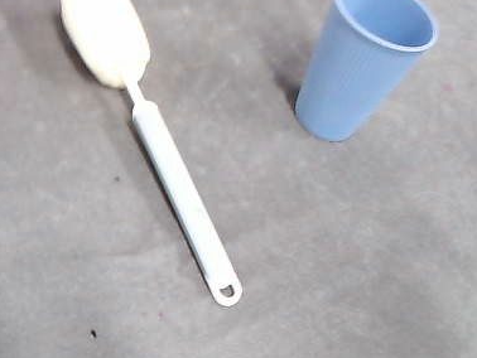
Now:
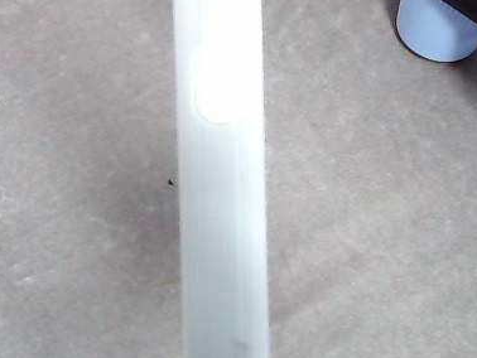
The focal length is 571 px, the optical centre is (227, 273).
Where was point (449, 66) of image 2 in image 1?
[334, 142]
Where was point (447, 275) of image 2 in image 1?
[340, 279]
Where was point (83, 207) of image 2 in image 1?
[36, 186]
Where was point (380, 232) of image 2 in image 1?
[289, 242]
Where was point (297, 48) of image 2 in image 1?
[223, 106]
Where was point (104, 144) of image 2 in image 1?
[59, 141]
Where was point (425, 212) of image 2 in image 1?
[322, 233]
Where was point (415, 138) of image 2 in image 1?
[312, 182]
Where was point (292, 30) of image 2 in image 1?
[219, 94]
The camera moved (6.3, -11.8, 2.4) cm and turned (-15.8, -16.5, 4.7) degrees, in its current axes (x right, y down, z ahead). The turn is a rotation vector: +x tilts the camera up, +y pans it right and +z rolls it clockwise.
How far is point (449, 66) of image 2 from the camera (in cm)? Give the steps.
Same point in image 1: (334, 142)
Lens distortion: small
With the camera's turn undone = (334, 142) rotated by (15.8, 16.5, -4.7) degrees = (524, -86)
Parallax in y = -86 - 66 = -152 px
Pixels from centre = -86 - 273 = -359 px
Depth = (focal length × move down - pixels from centre × move ahead) / parallax = (571 × (-11.8) - (-359) × 2.4) / (-152) = (-6737.8 - (-861.6)) / (-152) = -5876.2 / (-152) = 38.7 cm
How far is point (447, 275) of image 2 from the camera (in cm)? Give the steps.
Same point in image 1: (340, 279)
Lens distortion: small
With the camera's turn undone = (340, 279) rotated by (15.8, 16.5, -4.7) degrees = (530, 90)
Parallax in y = 90 - 275 = -185 px
Pixels from centre = 90 - 273 = -183 px
Depth = (focal length × move down - pixels from centre × move ahead) / parallax = (571 × (-11.8) - (-183) × 2.4) / (-185) = (-6737.8 - (-439.2)) / (-185) = -6298.6 / (-185) = 34.0 cm
